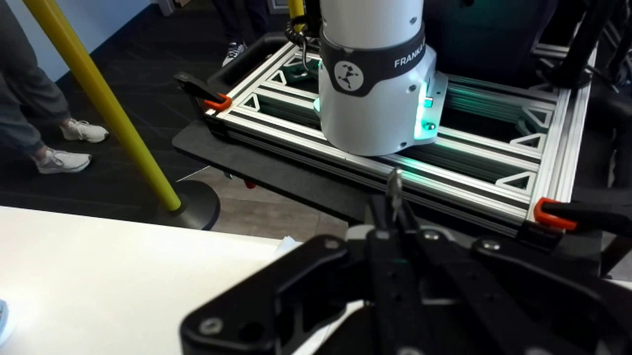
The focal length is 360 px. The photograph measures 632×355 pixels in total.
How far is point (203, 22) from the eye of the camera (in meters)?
2.96

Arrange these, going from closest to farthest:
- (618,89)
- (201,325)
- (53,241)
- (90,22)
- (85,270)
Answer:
(201,325) < (85,270) < (53,241) < (618,89) < (90,22)

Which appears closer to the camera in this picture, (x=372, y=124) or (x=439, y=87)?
(x=372, y=124)

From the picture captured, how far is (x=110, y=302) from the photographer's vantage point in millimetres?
365

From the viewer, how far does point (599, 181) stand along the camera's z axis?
45.6 centimetres

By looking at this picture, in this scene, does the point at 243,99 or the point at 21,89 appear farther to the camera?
the point at 21,89

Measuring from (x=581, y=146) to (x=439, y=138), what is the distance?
7.93 inches

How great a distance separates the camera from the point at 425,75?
17.49 inches

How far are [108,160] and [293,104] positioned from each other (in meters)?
1.71

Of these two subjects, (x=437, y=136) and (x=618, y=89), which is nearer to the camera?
(x=437, y=136)

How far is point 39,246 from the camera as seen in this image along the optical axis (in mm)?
424

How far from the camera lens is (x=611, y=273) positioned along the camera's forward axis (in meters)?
0.43

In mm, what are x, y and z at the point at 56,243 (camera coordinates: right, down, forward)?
(-307, 76, 425)

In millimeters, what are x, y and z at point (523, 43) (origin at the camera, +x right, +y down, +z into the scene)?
(286, -190, 506)

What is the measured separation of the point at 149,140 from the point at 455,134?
186.1 cm

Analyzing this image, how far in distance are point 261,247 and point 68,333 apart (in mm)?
198

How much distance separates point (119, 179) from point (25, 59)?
67.7 centimetres

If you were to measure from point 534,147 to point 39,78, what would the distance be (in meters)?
2.14

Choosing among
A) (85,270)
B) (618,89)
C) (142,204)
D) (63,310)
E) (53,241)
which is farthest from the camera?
(142,204)

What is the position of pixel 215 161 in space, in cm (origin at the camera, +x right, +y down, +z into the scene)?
(-15.9, -2.7, 55.5)

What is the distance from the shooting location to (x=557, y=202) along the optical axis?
38.6 centimetres

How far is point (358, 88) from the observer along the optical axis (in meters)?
0.41

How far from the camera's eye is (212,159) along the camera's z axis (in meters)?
0.56
